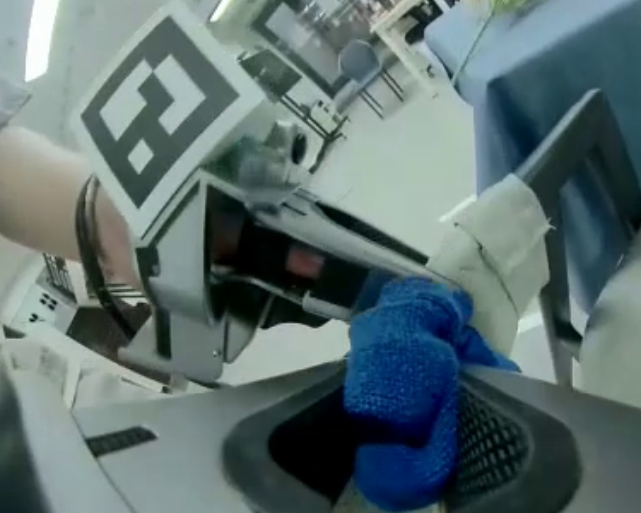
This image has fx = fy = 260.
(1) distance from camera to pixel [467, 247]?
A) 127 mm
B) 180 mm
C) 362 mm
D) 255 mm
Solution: A
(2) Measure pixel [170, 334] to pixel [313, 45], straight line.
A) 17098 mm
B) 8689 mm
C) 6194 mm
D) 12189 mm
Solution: C
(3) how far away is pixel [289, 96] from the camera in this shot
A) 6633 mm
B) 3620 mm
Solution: B
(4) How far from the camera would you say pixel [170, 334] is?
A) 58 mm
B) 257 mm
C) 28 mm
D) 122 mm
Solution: D
